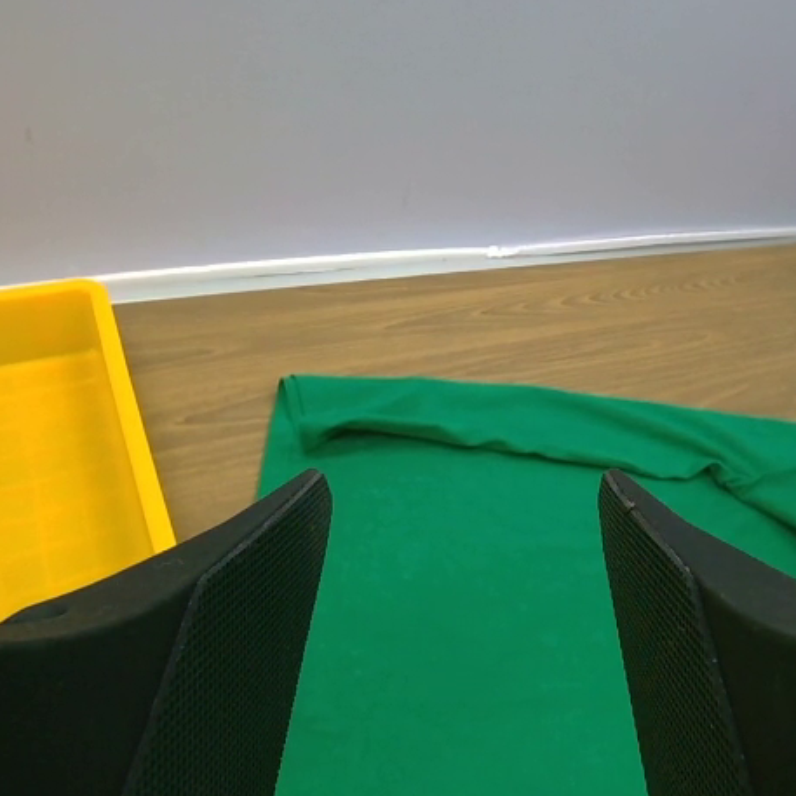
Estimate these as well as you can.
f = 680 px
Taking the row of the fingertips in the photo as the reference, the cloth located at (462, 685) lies below it.
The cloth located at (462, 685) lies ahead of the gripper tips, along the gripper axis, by 0.046 m.
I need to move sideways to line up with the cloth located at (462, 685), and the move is 0.011 m to the left.
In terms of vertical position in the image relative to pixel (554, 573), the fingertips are further up.
